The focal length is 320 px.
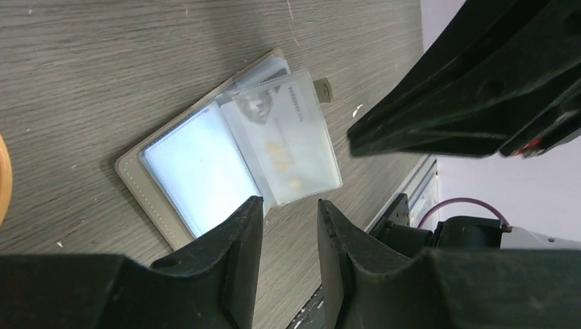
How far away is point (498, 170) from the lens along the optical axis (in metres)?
0.603

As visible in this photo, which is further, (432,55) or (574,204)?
(574,204)

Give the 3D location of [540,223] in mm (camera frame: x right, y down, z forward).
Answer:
(480, 113, 596)

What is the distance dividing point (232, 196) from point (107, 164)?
7.9 cm

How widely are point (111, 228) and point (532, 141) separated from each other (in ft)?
0.719

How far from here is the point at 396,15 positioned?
0.458 metres

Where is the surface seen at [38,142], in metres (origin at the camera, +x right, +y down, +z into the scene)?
(-0.111, -0.010, 0.140)

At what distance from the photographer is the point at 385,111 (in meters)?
0.164

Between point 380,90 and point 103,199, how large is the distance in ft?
1.197

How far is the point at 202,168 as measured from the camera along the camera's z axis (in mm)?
194

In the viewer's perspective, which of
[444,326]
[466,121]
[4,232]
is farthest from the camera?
[466,121]

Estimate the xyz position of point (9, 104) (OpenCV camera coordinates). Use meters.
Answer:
(-0.117, -0.025, 0.132)

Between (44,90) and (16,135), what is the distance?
0.074 feet

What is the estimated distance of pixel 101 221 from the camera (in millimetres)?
162

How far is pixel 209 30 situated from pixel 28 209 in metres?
0.141

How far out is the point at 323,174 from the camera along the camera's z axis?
0.238 metres

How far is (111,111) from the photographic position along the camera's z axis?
0.163m

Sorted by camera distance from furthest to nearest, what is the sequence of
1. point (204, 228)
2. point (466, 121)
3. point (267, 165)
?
point (267, 165)
point (204, 228)
point (466, 121)

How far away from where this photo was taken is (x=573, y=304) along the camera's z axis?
0.030 m

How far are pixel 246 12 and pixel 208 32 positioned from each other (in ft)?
0.134

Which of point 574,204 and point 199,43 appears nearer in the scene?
point 199,43

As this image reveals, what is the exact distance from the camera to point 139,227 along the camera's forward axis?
0.584 ft

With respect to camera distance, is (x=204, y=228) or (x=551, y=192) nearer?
(x=204, y=228)
